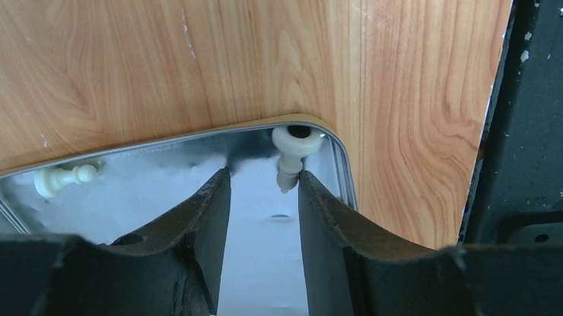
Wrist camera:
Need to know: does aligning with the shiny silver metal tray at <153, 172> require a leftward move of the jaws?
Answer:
yes
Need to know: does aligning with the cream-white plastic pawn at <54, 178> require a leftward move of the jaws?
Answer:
yes
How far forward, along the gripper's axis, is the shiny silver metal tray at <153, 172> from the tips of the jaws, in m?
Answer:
0.005 m
